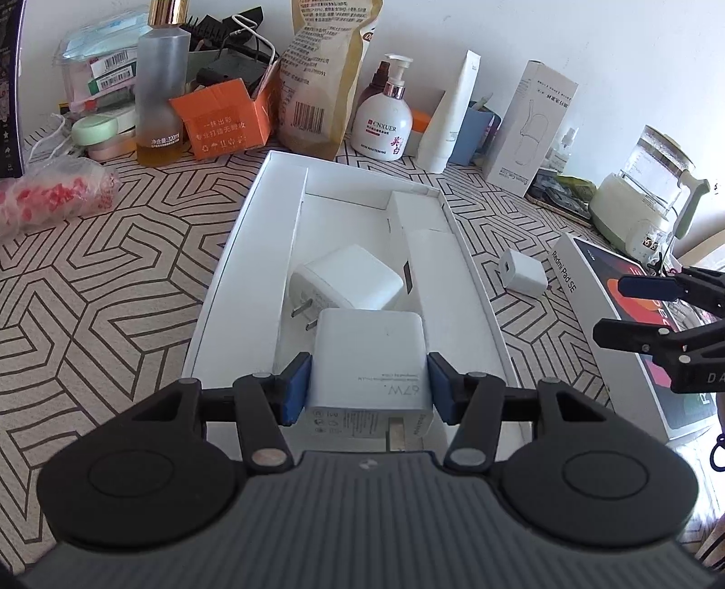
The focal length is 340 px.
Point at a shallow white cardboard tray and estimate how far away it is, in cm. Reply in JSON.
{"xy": [240, 313], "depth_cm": 16.3}
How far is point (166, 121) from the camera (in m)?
0.270
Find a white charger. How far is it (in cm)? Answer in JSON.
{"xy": [348, 277], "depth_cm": 20.4}
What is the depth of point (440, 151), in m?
0.430
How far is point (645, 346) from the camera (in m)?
0.139
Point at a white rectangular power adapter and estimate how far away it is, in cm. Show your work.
Location: (368, 379)
Edges: (311, 371), (427, 376)
Size in pixels = √((427 − 311)² + (376 − 371)²) = 116 px
Actual size ≈ 4.5 cm
Depth = focal length × actual size ÷ size in pixels = 340 × 4.5 ÷ 116 = 13.2 cm
